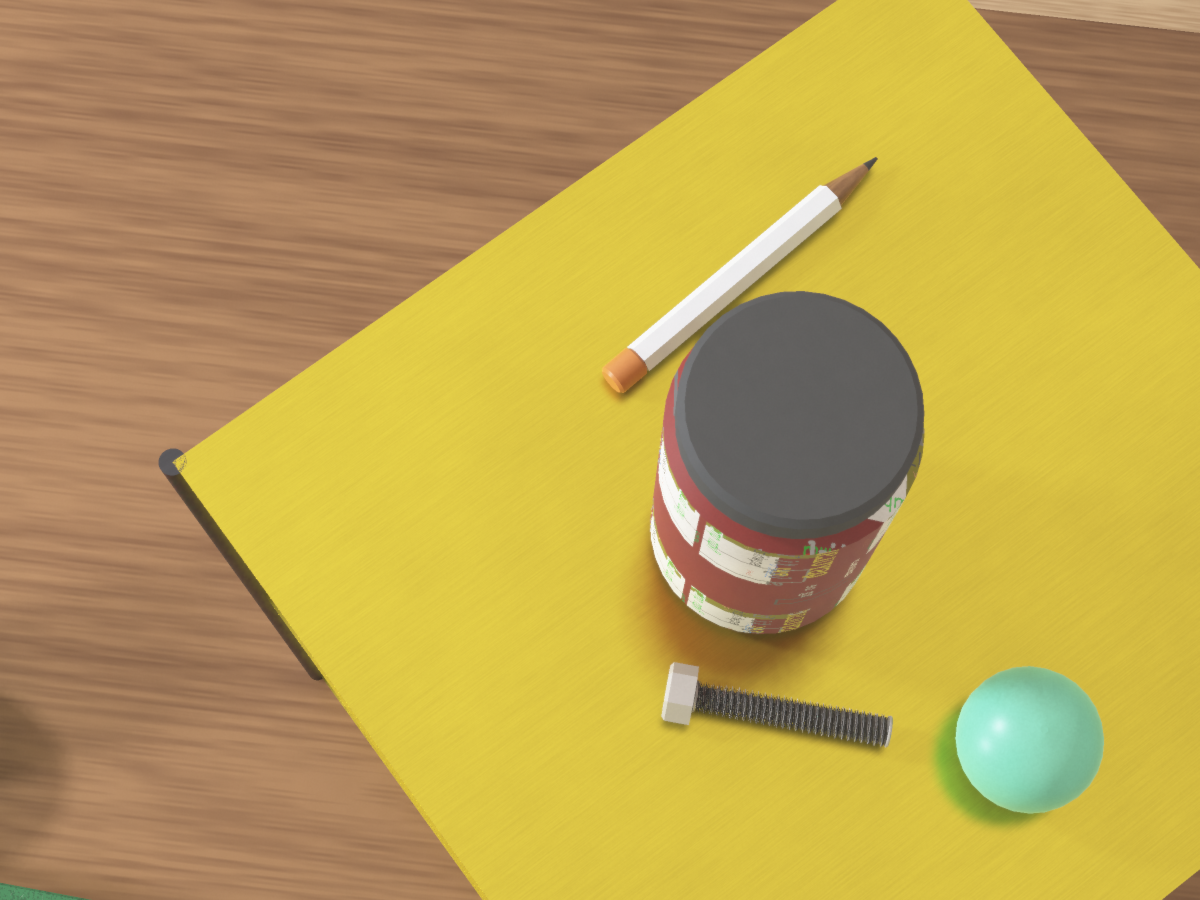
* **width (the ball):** 4.2 cm
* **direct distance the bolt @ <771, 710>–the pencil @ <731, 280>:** 13.7 cm
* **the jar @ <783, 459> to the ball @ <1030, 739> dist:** 13.5 cm
